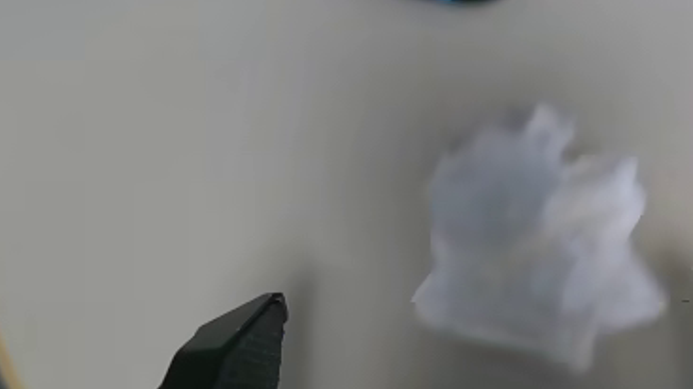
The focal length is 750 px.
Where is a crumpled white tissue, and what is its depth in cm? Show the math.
Position in the image: (535, 236)
Edge pixels: (430, 199), (642, 262)
Size in the image = √((642 - 430)² + (262 - 199)²) = 221 px
Actual size ≈ 4.8 cm
Depth = focal length · actual size / size in the image = 750 · 4.8 / 221 = 16.3 cm
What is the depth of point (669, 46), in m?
0.171
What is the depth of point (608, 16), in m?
0.176
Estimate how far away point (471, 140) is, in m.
0.170
